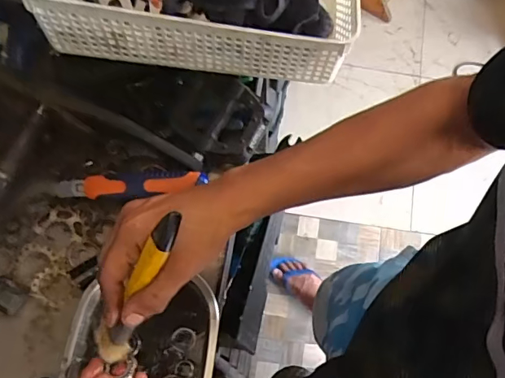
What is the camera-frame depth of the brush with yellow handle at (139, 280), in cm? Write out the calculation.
Opposite edges: (170, 212), (108, 366)
Actual size across the view ≈ 13.8 cm
Size in pixels = √((170 - 108)² + (366 - 212)²) = 166 px
Focal length ≈ 470 px
Distance from the camera = focal length × actual size / size in pixels = 470 × 13.8 / 166 = 39.1 cm
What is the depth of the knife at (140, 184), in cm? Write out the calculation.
Opposite edges: (54, 189), (207, 183)
Actual size across the view ≈ 18.2 cm
Size in pixels = √((207 - 54)² + (189 - 183)²) = 153 px
Distance from the camera = focal length × actual size / size in pixels = 470 × 18.2 / 153 = 55.9 cm
